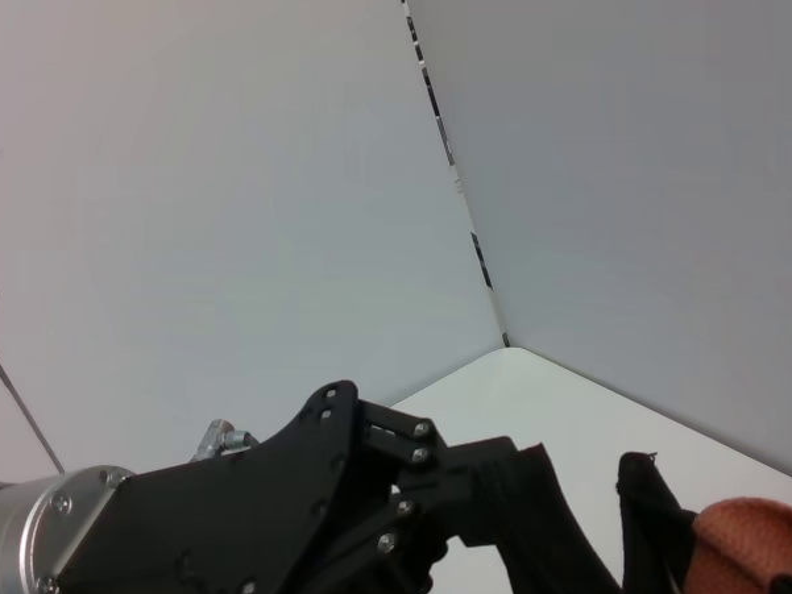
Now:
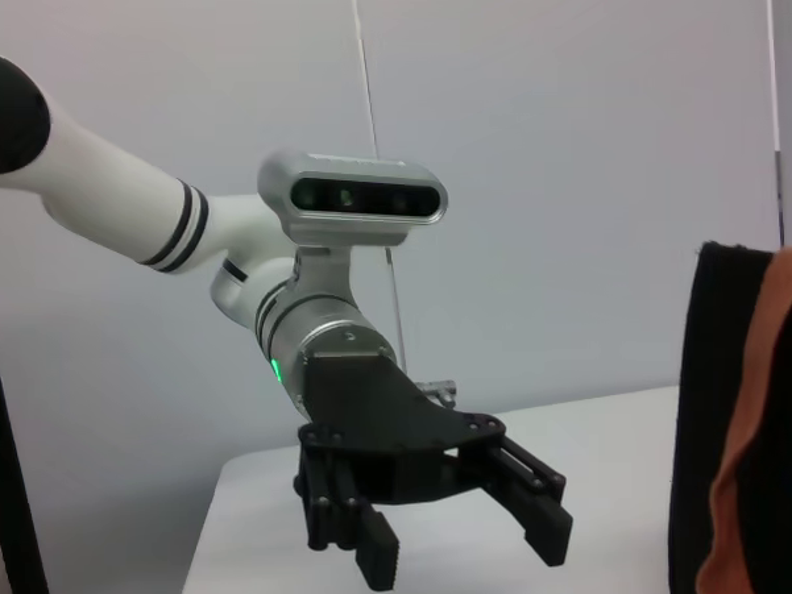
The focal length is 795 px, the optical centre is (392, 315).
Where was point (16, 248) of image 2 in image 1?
out of view
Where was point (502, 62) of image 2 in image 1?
[73, 89]
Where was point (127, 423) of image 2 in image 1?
out of view
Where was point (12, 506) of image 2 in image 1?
out of view
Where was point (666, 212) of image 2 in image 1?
[339, 218]
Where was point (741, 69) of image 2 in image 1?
[378, 29]
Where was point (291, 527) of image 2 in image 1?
out of view
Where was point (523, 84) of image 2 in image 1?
[113, 112]
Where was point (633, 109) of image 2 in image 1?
[265, 110]
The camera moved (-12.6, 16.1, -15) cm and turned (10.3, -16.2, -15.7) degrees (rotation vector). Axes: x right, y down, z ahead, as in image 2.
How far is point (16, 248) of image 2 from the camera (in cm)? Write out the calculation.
Same point in image 1: out of view, so can't triangulate
Depth ≈ 77.4 cm
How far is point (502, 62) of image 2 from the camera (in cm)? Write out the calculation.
Same point in image 1: (73, 89)
Lens distortion: small
Without the rotation = (73, 89) rotated by (-10.3, 16.2, 15.7) degrees = (364, 204)
Shift in y = 204 - 62 = 142 px
Pixels from centre = 204 - 315 = -111 px
Depth = (focal length × move down - pixels from centre × move ahead) / shift = (795 × 16.1 - (-111) × (-15)) / 142 = (12799.5 - 1665) / 142 = 11134.5 / 142 = 78.4 cm
